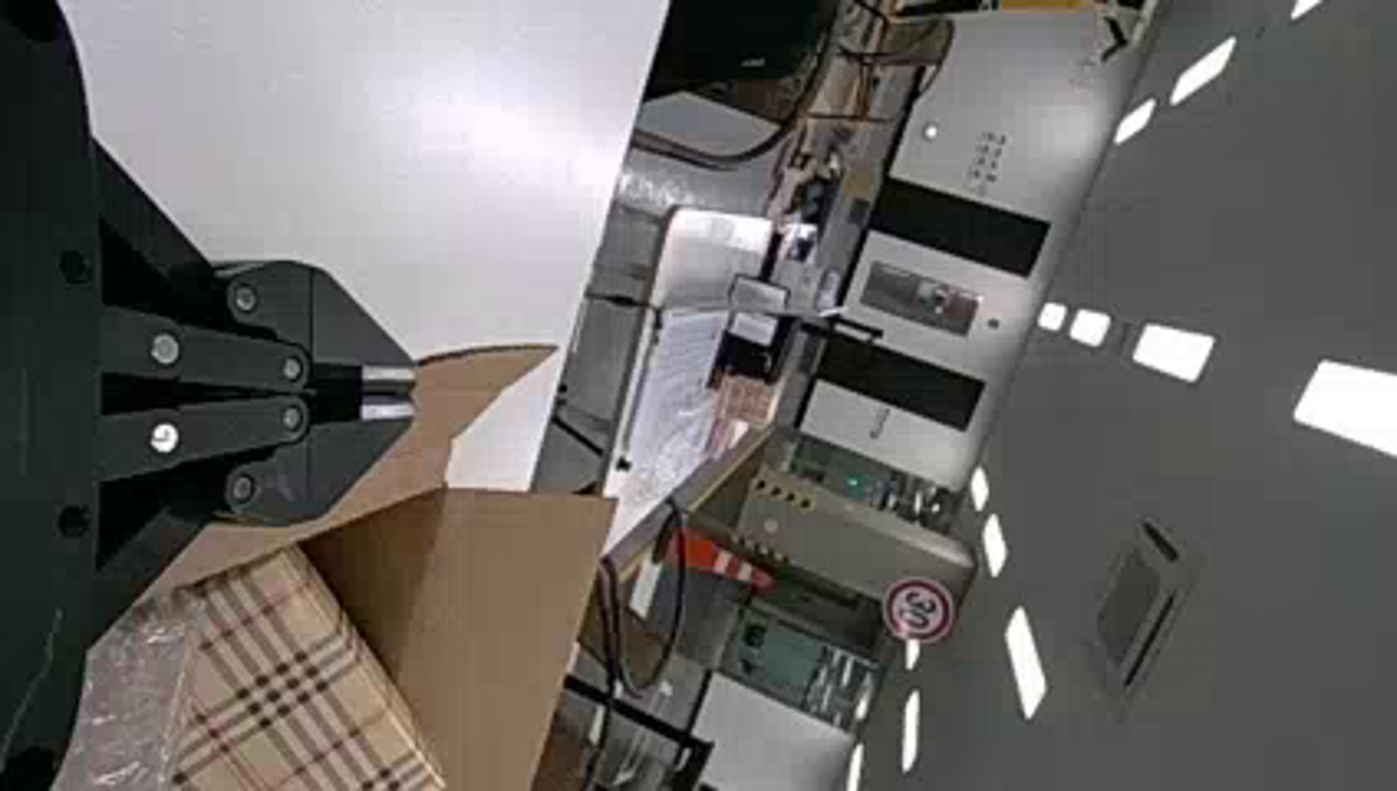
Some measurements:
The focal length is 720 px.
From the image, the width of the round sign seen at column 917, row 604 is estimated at 44 centimetres.
